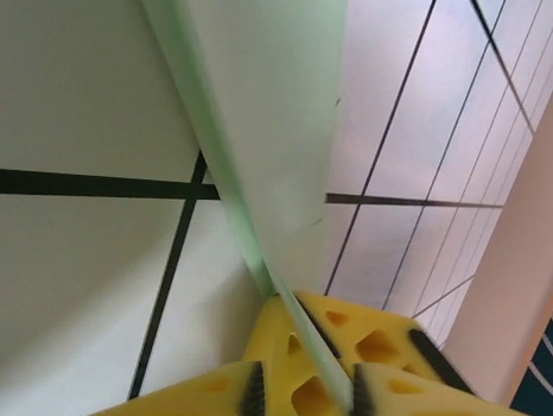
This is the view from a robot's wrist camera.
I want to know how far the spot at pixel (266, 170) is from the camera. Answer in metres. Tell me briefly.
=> Somewhere near 0.130 m.
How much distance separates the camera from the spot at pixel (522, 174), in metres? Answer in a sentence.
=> That's 0.650 m.
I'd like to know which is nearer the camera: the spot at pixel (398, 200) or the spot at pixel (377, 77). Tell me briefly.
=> Going with the spot at pixel (377, 77).
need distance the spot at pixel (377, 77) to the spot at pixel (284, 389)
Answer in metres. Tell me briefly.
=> Around 0.107 m.
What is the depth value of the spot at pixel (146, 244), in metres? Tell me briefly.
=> Roughly 0.104 m.
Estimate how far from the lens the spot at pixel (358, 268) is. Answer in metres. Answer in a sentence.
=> Its depth is about 0.224 m.
